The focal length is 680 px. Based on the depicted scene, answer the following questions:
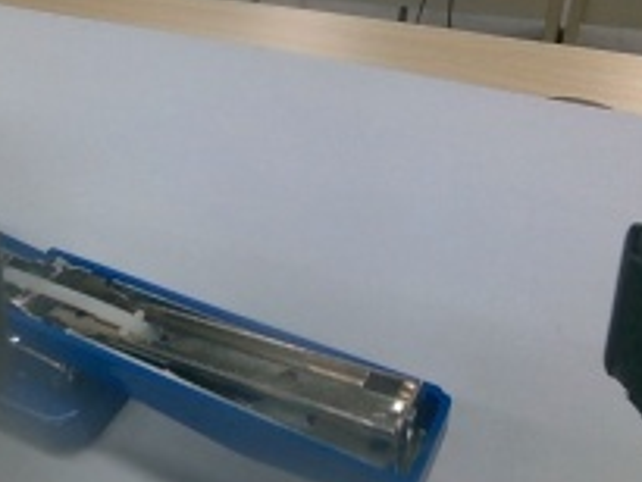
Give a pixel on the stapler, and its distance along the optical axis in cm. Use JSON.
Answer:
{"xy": [242, 377], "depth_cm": 14.6}

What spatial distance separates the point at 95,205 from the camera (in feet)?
0.820

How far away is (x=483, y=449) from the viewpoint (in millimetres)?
174

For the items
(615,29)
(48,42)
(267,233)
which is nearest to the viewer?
(267,233)

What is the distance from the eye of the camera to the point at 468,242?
23.1cm

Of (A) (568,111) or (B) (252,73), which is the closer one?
(A) (568,111)

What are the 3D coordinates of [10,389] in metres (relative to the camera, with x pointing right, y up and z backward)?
(-0.083, -0.040, -0.175)

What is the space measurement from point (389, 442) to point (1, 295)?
3.06 inches

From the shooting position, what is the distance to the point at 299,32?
1.353ft

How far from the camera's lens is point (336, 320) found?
0.674ft

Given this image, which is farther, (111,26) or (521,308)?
(111,26)

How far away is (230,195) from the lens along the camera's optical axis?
0.253 meters

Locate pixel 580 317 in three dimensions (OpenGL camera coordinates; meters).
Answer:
(0.074, -0.022, -0.206)

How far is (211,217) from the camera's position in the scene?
0.798 feet

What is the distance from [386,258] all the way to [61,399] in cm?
11.0

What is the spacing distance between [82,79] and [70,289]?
7.44 inches

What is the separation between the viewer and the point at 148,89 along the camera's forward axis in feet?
1.037

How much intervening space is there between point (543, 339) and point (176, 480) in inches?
4.22
